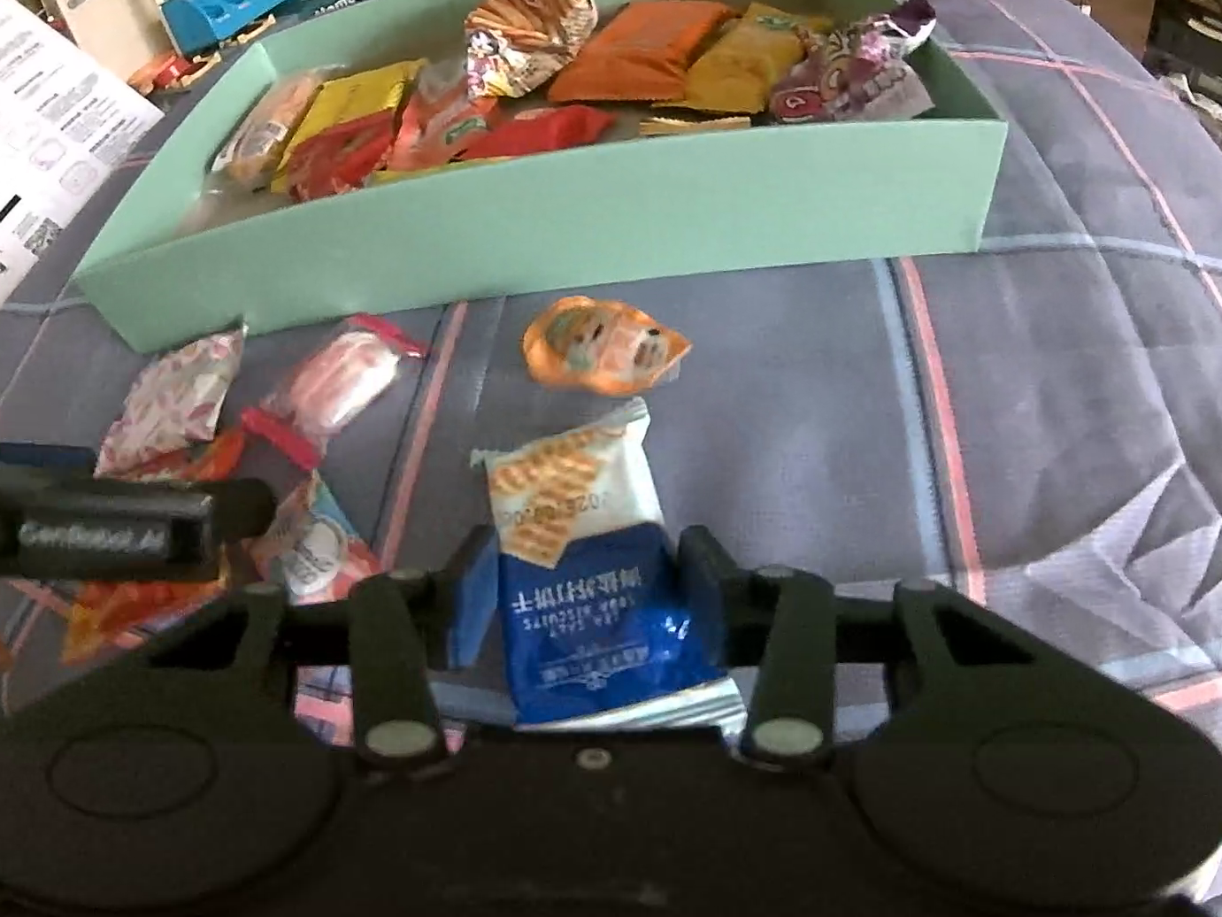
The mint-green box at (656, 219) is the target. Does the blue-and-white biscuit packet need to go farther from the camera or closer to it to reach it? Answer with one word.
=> farther
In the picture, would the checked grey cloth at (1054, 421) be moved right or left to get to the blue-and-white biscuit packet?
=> left
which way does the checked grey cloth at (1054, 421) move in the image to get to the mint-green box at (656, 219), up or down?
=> up
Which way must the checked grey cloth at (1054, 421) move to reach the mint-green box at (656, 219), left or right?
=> left
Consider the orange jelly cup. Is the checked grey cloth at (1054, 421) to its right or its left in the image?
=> right
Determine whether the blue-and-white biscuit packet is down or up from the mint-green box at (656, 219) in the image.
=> down
